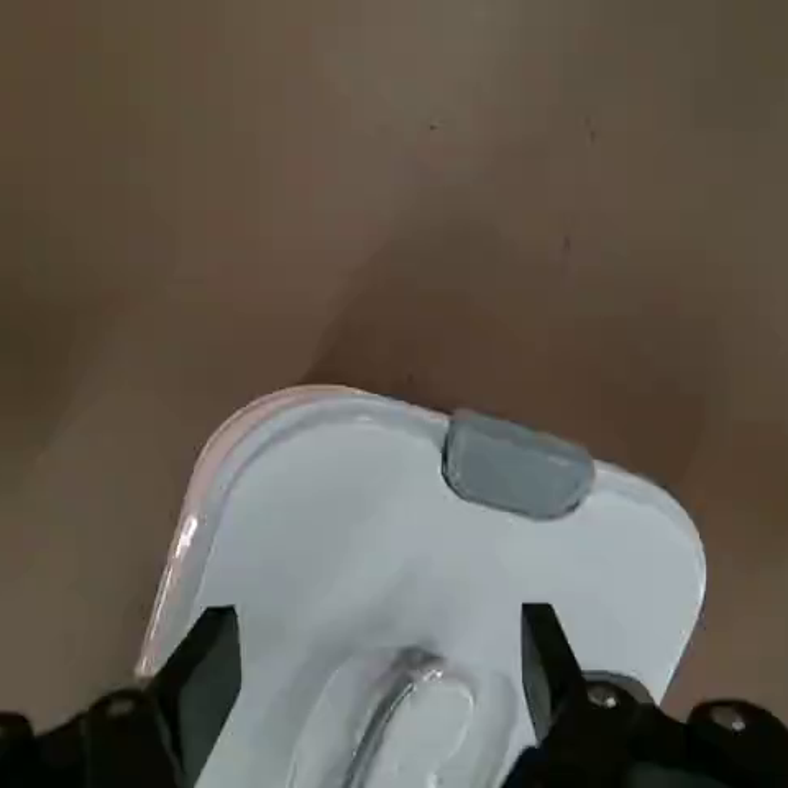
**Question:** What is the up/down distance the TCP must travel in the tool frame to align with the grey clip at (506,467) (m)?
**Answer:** 0.012 m up

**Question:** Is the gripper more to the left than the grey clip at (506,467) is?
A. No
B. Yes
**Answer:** B

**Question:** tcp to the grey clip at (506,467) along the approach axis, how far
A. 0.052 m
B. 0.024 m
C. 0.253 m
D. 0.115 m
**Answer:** D

